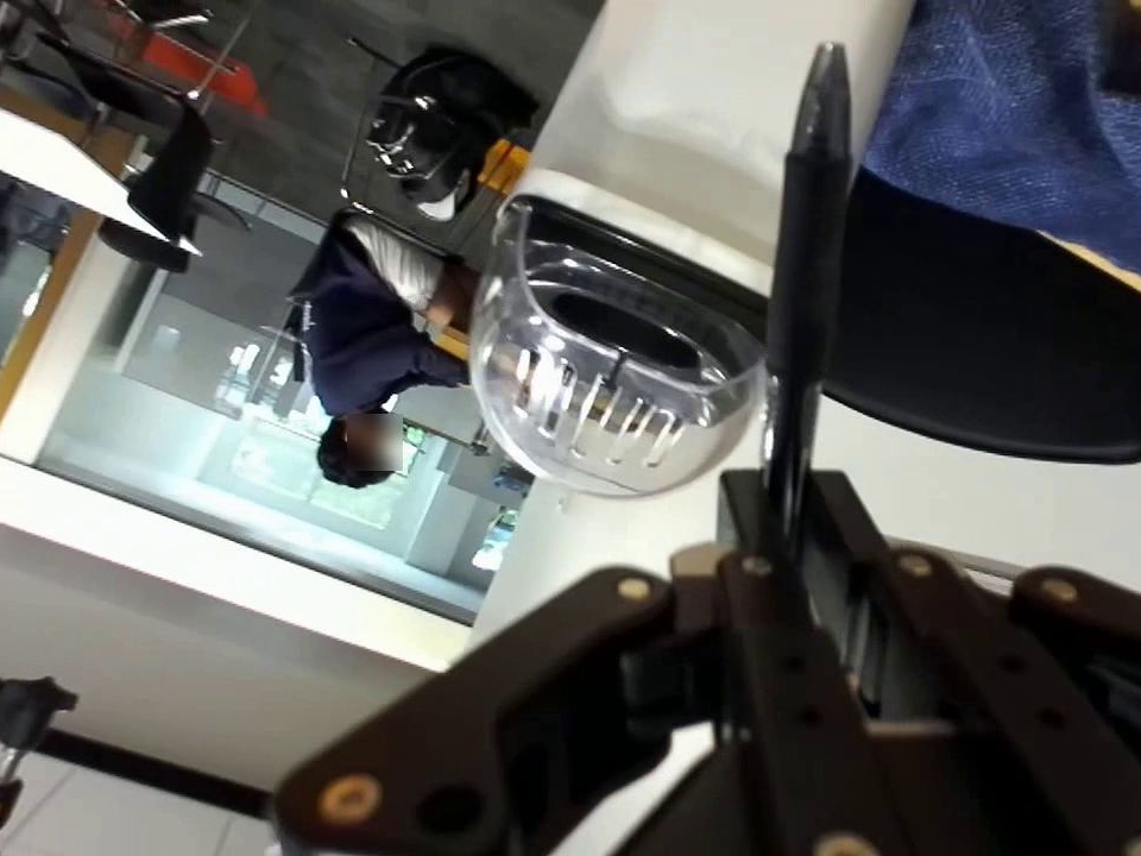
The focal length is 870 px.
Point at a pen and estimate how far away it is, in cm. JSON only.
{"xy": [815, 226], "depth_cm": 14.1}
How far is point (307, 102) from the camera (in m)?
3.433
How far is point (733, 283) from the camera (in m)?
0.324
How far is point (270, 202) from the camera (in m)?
5.013
